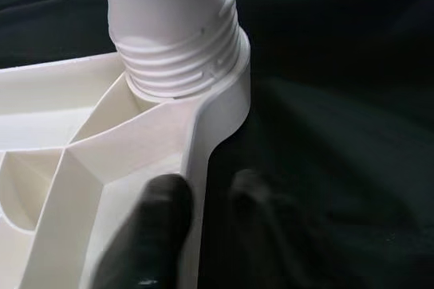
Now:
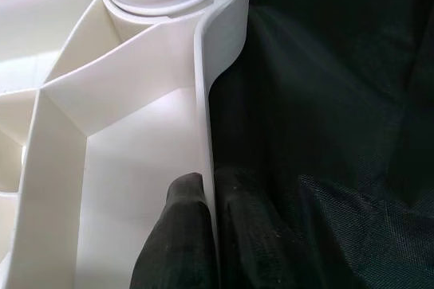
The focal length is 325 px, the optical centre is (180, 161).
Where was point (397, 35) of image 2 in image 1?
[402, 89]
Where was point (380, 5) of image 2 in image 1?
[385, 64]
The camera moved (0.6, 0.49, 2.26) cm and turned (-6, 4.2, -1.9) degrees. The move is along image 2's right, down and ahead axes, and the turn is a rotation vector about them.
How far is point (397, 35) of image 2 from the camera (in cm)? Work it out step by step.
Same point in image 1: (402, 89)
Lens distortion: small
With the camera's turn undone = (402, 89) rotated by (6, -4.2, 1.9) degrees = (377, 64)
Disparity in y = 64 - 35 = 29 px
Pixels from centre = 64 - 161 = -97 px
Depth = (focal length × move down - pixels from centre × move ahead) / disparity = (325 × 0.49 - (-97) × 2.26) / 29 = (159.25 - (-219.22)) / 29 = 378.47 / 29 = 13.1 cm
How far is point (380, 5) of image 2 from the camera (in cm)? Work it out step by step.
Same point in image 1: (385, 64)
Lens distortion: small
With the camera's turn undone = (385, 64) rotated by (6, -4.2, 1.9) degrees = (363, 37)
Disparity in y = 37 - 5 = 32 px
Pixels from centre = 37 - 161 = -124 px
Depth = (focal length × move down - pixels from centre × move ahead) / disparity = (325 × 0.49 - (-124) × 2.26) / 32 = (159.25 - (-280.24)) / 32 = 439.49 / 32 = 13.7 cm
